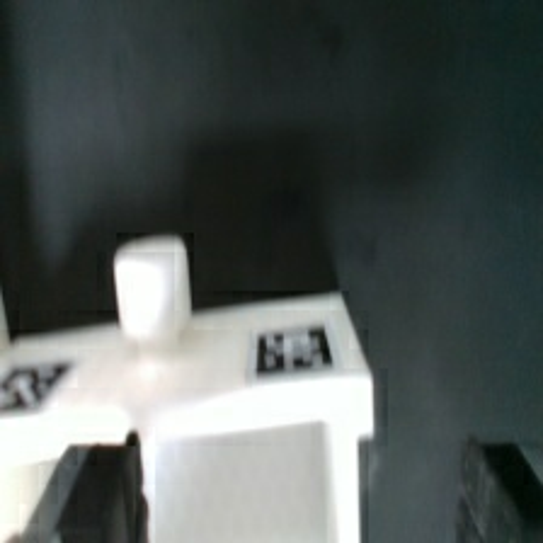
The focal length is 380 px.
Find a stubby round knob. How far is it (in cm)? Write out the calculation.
Position in the image: (153, 287)
Edge pixels: (118, 291), (190, 284)
Size in pixels = √((190 − 118)² + (291 − 284)²) = 72 px
Physical size ≈ 1.9 cm
Distance = focal length × physical size / size in pixels = 380 × 1.9 / 72 = 10.0 cm
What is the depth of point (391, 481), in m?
0.143
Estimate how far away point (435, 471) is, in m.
0.142
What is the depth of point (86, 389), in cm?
10.3
